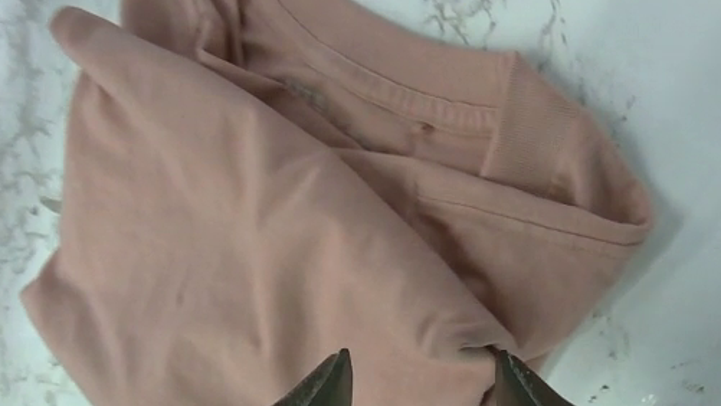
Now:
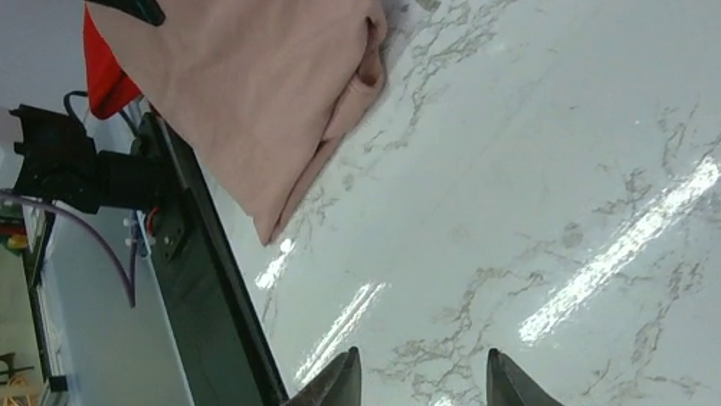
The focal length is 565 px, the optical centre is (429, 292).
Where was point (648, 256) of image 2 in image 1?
out of view
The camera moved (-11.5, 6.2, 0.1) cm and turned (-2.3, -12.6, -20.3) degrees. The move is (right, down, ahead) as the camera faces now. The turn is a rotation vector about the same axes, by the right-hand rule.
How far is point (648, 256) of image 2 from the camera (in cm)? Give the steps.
Same point in image 1: out of view, so can't triangulate
Estimated depth ≈ 26.7 cm
